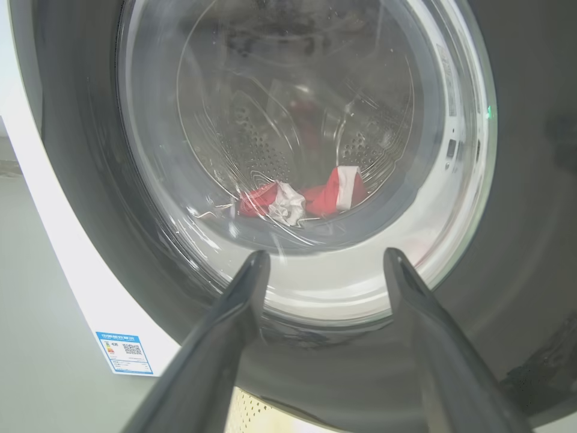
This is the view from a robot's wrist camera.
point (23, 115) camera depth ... 0.327 m.
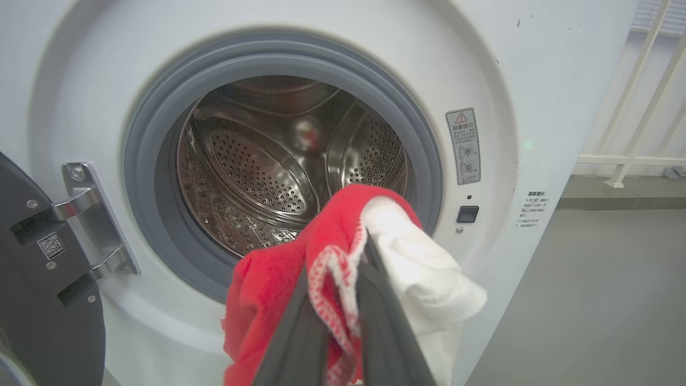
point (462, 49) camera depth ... 0.216 m.
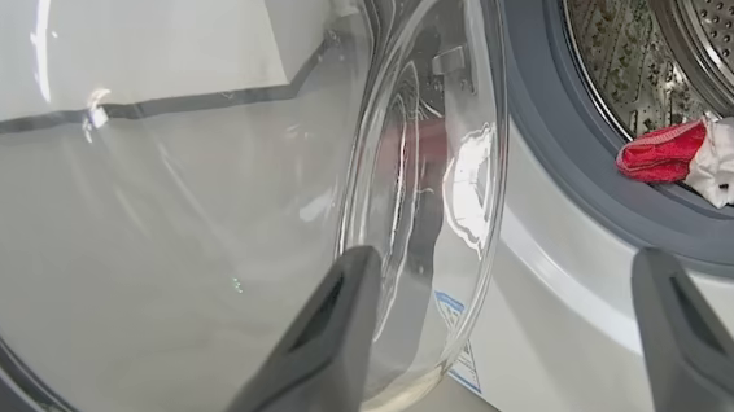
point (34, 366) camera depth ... 0.222 m.
